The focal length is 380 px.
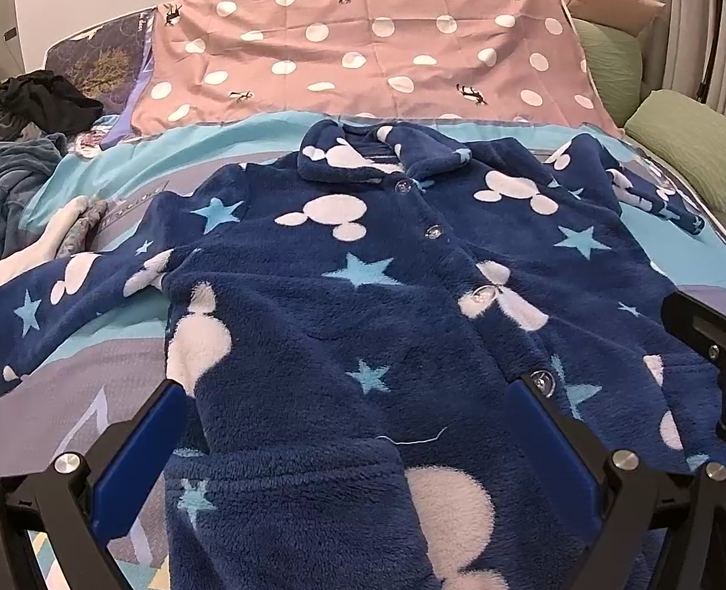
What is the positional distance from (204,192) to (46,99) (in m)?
0.999

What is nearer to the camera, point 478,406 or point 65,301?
point 478,406

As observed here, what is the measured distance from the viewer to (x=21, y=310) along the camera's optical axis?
321 millimetres

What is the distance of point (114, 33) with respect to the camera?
2.915 ft

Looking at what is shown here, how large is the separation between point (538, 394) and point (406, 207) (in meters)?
0.268

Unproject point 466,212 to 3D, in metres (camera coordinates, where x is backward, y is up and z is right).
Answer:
(-0.348, 0.078, 0.098)

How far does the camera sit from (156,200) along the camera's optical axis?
35.8 cm

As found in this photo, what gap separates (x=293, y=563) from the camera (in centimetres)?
10.7

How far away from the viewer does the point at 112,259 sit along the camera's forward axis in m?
0.308

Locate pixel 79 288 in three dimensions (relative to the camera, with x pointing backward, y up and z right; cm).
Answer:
(-30.8, 0.2, -28.5)

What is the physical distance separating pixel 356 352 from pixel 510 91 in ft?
3.289

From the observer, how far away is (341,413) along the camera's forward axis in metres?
0.178

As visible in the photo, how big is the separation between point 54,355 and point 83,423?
13.4 centimetres

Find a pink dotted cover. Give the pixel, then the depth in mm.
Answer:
(367,37), 947 mm

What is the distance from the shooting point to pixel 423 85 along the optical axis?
862 mm

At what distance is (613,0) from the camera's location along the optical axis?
0.837m

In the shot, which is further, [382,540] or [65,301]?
[65,301]

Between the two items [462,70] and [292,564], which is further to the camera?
[462,70]
